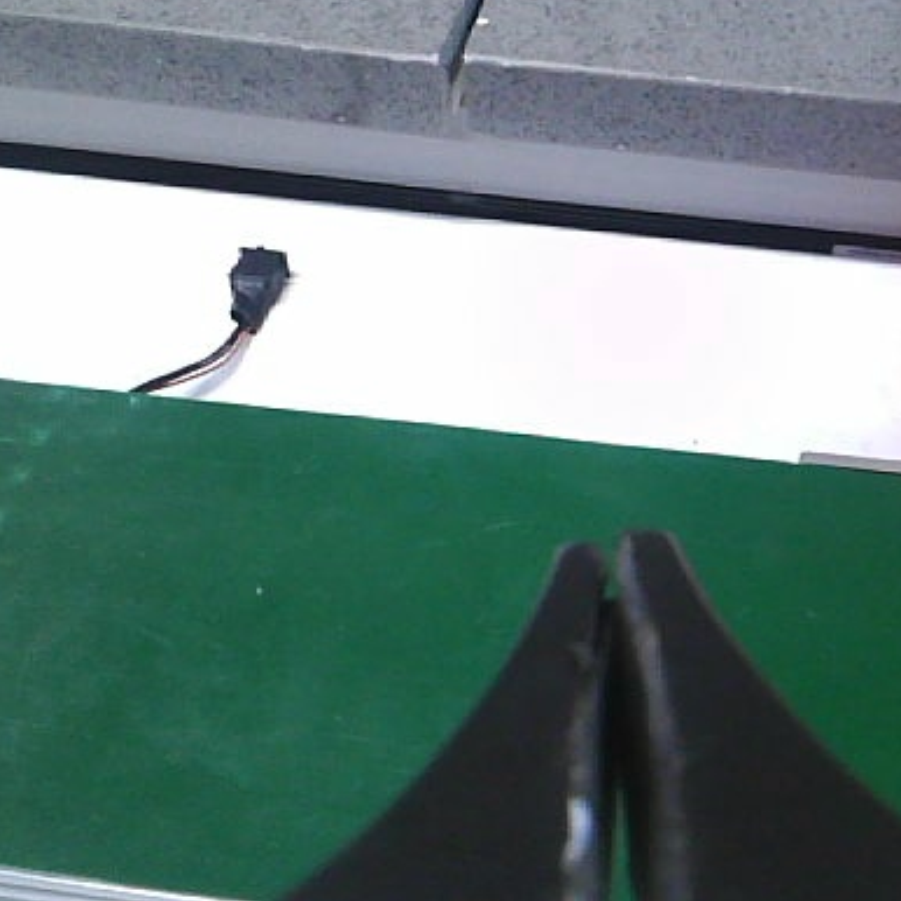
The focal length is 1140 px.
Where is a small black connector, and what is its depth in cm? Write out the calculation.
Pixel: (262, 271)
Endpoints: (236, 323), (272, 250)
Apparent span = √((272 - 236)² + (323 - 250)²) = 81 px
Actual span ≈ 3.7 cm
Distance = focal length × actual span / apparent span = 1140 × 3.7 / 81 = 52.1 cm
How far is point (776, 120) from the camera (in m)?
0.47
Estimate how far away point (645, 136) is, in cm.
48.1
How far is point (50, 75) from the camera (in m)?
0.50
